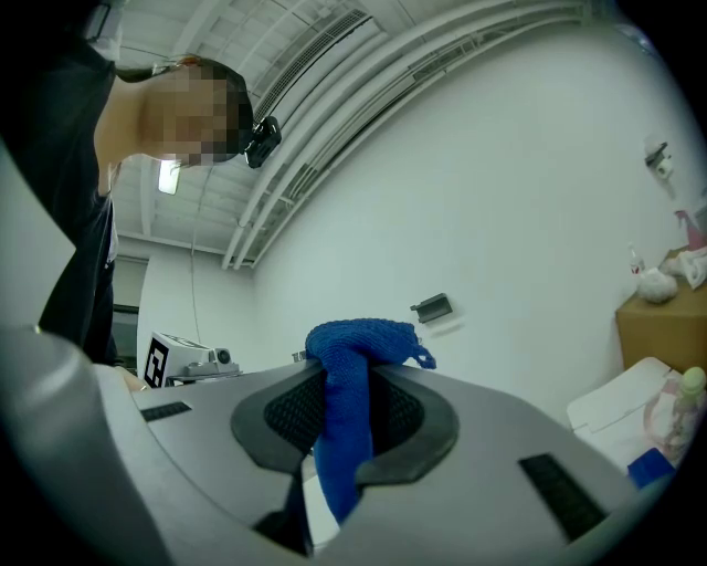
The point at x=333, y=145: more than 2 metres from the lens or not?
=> No.
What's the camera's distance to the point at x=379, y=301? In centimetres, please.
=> 100.2 centimetres.
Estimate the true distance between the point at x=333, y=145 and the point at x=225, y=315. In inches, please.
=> 92.0 inches.
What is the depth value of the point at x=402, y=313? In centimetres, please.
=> 89.6 centimetres.
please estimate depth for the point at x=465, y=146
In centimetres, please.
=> 72.6 centimetres.
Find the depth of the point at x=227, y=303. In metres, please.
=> 1.949 metres.
